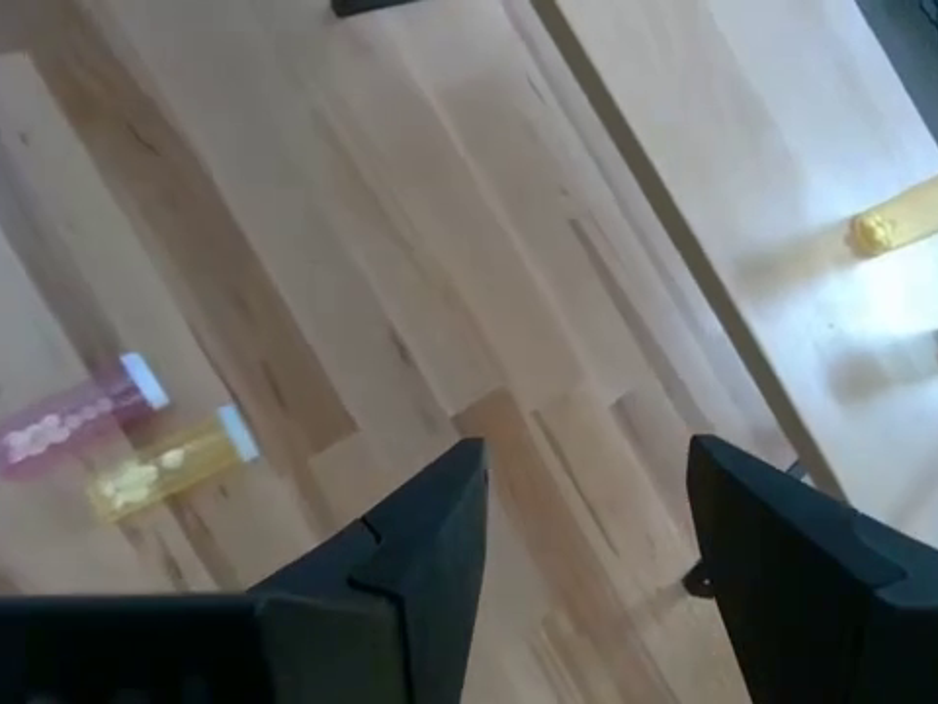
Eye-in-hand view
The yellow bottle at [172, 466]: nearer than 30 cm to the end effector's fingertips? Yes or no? Yes
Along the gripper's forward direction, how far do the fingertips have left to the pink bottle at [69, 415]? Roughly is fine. 0.14 m
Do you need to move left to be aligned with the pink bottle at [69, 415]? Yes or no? Yes
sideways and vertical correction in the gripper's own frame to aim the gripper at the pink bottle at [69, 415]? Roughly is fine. Left 0.21 m, then down 0.06 m
